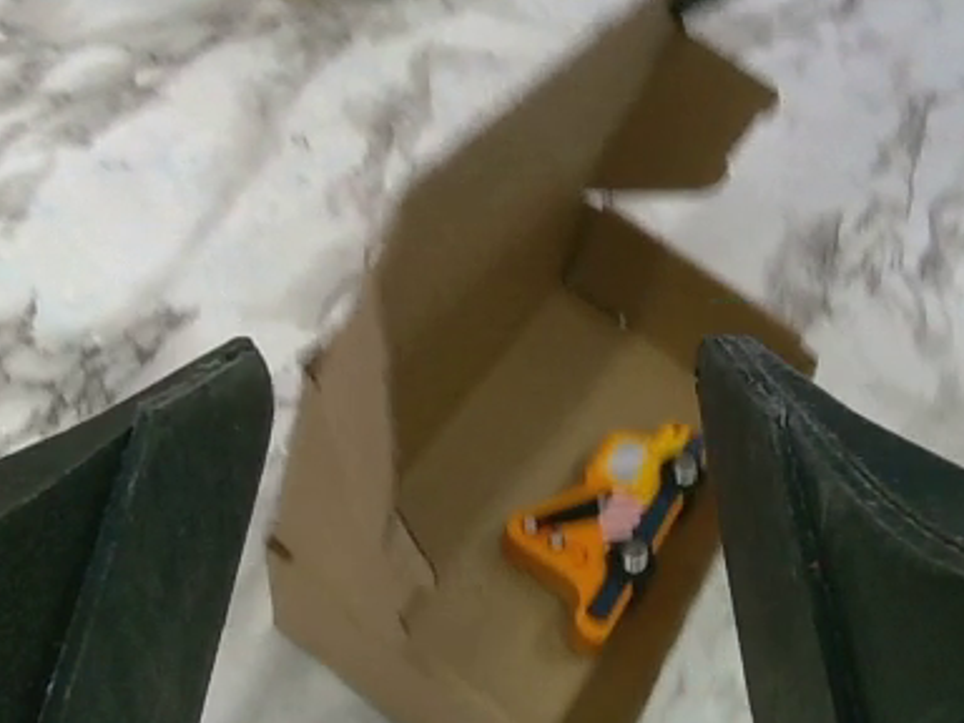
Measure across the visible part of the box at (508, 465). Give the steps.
Real size ≈ 22.2 cm
Edges: (386, 711), (715, 53)
Apparent size = √((715 - 386)² + (711 - 53)²) = 736 px
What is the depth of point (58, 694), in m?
0.08
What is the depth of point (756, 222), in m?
0.47
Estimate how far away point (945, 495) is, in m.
0.09
